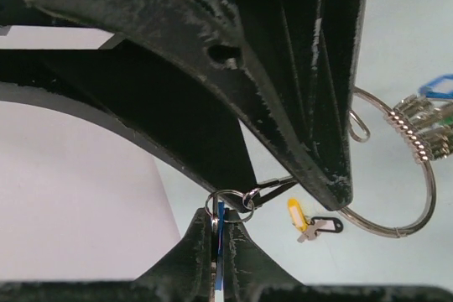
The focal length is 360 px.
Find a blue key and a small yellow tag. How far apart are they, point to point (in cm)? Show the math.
Blue key: at (447, 86), depth ≈ 32.6 cm
Small yellow tag: at (294, 206), depth ≈ 50.9 cm
Difference across the image ≈ 16.6 cm
Depth difference = 50.9 − 32.6 = 18.3 cm
Straight-line distance = √(difference across the image² + depth difference²) = √(16.6² + 18.3²) = 24.7 cm
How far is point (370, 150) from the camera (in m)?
0.402
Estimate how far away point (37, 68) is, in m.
0.113
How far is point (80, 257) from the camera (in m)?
0.679
